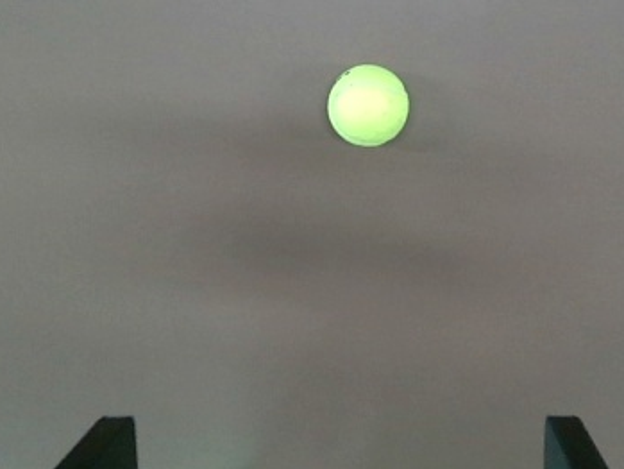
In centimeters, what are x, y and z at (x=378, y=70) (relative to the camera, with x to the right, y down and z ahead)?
(5.3, -13.1, 54.2)

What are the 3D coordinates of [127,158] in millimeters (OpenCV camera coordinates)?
(-158, -67, 615)

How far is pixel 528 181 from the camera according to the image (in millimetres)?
595

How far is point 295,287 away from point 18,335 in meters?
0.265

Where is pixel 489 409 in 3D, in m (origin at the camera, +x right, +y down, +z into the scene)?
(0.174, 0.170, 0.685)

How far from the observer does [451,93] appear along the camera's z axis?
1.875ft

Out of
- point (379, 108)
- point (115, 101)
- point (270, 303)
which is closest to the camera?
point (379, 108)

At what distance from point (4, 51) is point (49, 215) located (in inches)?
5.75

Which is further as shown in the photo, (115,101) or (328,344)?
(328,344)

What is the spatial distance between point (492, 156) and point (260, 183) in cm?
20.4

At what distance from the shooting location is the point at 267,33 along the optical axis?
565 millimetres

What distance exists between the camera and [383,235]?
2.048 feet

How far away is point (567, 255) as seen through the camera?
61.8 cm

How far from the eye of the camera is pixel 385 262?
2.080ft

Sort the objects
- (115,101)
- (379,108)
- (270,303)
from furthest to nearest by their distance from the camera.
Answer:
(270,303) → (115,101) → (379,108)

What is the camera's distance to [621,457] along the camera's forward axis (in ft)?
2.283

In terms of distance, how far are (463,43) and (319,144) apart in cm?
14.9

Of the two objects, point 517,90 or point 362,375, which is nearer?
point 517,90

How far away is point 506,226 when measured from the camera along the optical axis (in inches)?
24.10

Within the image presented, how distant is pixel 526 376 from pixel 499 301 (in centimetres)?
8.6

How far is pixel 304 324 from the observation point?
664 mm

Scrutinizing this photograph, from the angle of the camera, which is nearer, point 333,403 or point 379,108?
point 379,108

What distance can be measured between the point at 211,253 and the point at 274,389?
0.494ft
